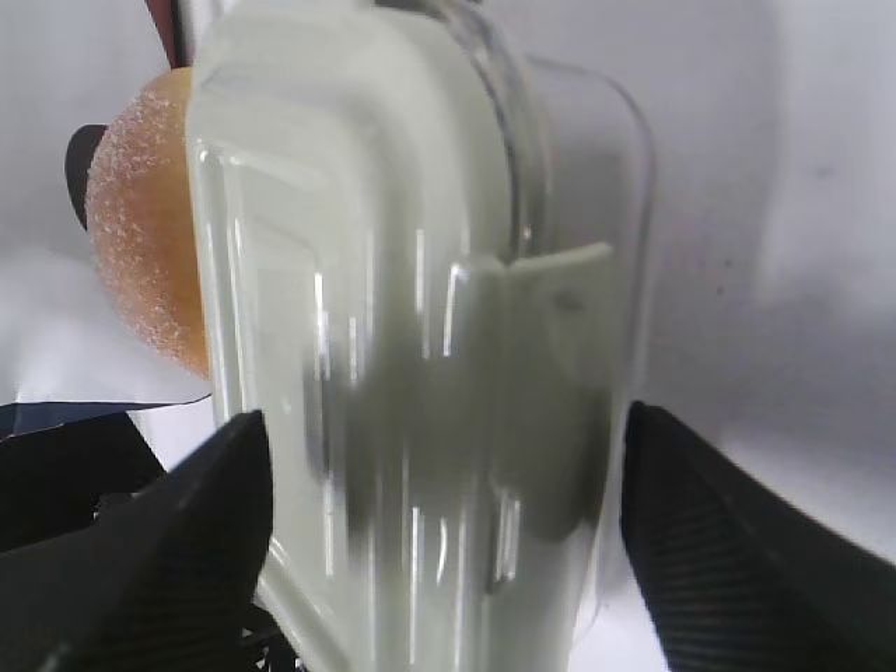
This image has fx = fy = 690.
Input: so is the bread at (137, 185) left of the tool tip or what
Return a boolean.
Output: true
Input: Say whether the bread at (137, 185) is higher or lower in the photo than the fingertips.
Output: higher
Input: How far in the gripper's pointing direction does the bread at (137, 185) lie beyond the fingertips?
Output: about 12.8 centimetres
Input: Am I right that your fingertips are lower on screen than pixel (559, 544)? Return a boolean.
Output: false
